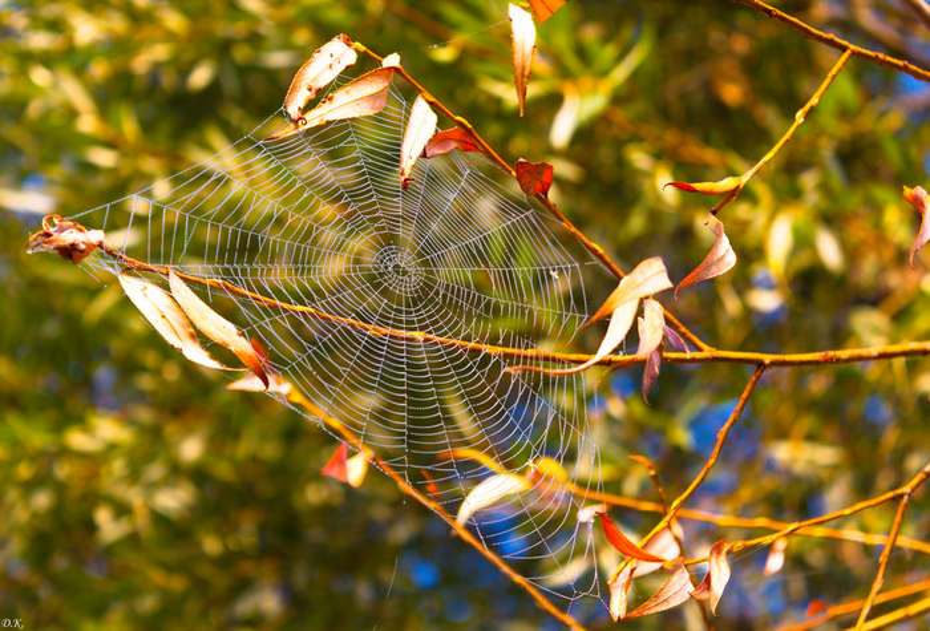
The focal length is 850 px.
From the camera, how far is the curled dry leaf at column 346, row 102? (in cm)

37.8 centimeters

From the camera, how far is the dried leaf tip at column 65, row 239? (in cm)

35.2 centimeters

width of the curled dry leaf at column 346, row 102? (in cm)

1.4 centimeters

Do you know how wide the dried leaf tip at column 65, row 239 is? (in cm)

1.6 centimeters

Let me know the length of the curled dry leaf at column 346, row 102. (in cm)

6.3 centimeters

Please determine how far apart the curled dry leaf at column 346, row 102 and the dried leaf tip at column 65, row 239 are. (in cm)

13.2 centimeters

